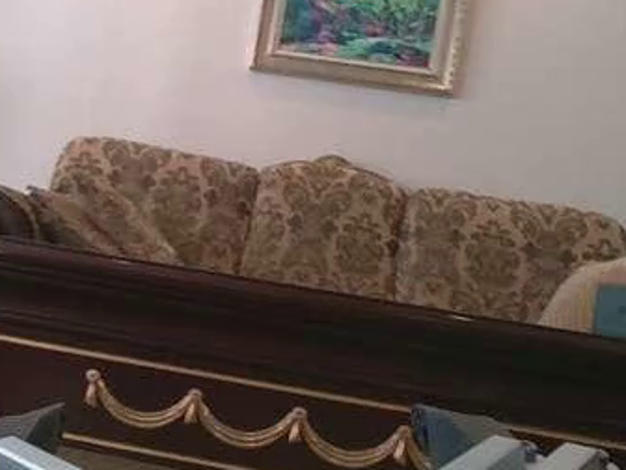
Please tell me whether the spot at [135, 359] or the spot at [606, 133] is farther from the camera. The spot at [606, 133]
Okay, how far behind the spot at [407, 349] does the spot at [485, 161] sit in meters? 2.17 metres
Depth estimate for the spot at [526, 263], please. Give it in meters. 2.53 metres
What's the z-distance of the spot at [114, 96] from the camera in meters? 2.88 metres
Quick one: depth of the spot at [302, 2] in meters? 2.93 metres
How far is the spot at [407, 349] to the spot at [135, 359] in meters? 0.28 metres
